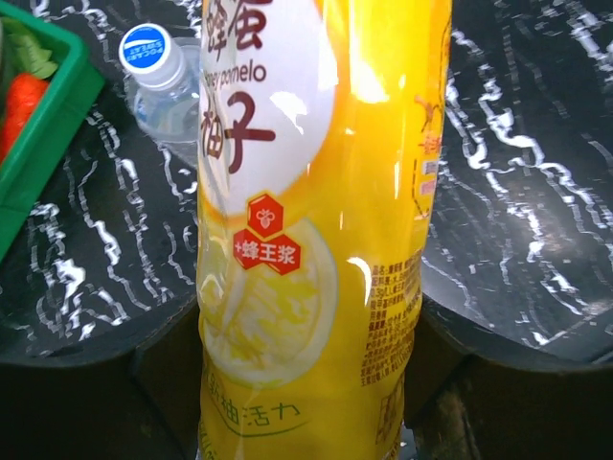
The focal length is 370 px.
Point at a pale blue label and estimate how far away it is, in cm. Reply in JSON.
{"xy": [144, 45], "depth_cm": 19.9}
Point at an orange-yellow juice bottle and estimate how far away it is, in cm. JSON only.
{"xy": [322, 91], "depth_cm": 6.7}
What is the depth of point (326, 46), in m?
0.07
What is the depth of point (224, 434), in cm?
8.9
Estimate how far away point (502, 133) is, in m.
0.37
